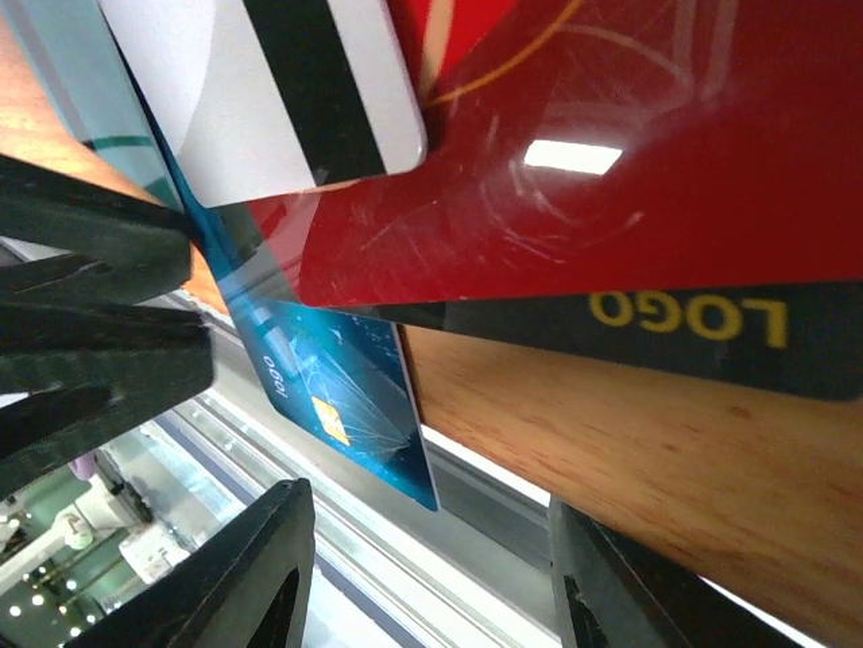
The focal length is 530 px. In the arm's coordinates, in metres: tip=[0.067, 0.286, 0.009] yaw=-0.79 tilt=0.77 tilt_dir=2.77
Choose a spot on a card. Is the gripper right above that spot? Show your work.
Card: at (274, 97)
Where the gripper would land: (434, 504)
Offset right in the image: about -0.021 m
Offset up in the image: about 0.068 m
Image right, in the arm's axes = (cos(yaw), sin(yaw)) = (cos(-0.79), sin(-0.79)) = (0.704, -0.710)
Image up, in the arm's axes = (-sin(yaw), cos(yaw)) = (0.710, 0.704)
Move = offset right * image right + offset up * image up = -0.021 * (0.704, -0.710) + 0.068 * (0.710, 0.704) = (0.033, 0.063) m
Goal = tip + move = (0.067, 0.286) + (0.033, 0.063) = (0.100, 0.349) m
Distance to move = sqrt(0.033^2 + 0.063^2) = 0.071 m
Lined up (within 0.02 m)? 0.071 >= 0.02, so no
